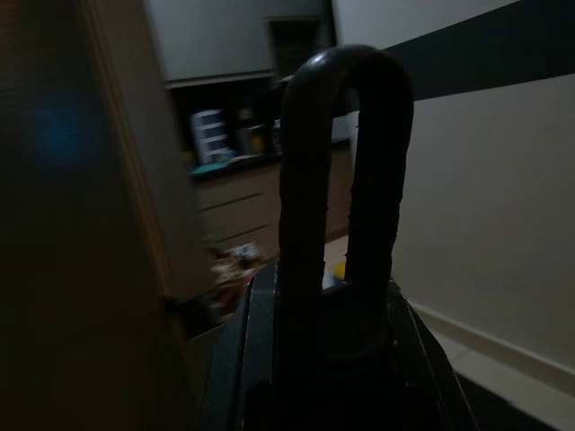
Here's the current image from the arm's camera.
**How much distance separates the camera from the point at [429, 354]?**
I'd say 2.8 inches.

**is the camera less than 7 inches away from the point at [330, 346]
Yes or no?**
yes

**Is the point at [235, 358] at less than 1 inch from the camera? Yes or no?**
no

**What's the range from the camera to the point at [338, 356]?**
That's 2.8 inches.

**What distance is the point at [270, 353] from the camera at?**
The point at [270, 353] sits about 2.6 inches away.

